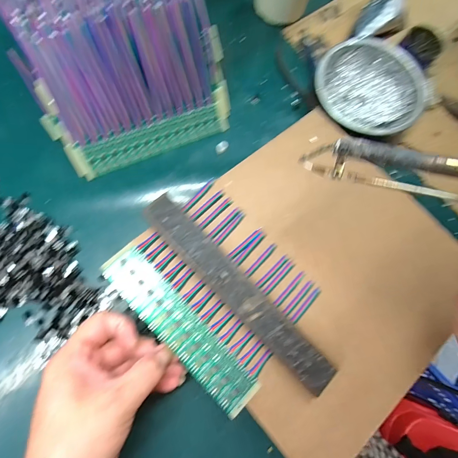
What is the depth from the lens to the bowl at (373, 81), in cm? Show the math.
Edges: (315, 89), (430, 89)
True size across the line of sight ≈ 14.0 cm
Size in the image = 430 - 315 = 115 px
Focal length ≈ 280 px
Distance = focal length * true size / size in the image = 280 * 14.0 / 115 = 34.1 cm
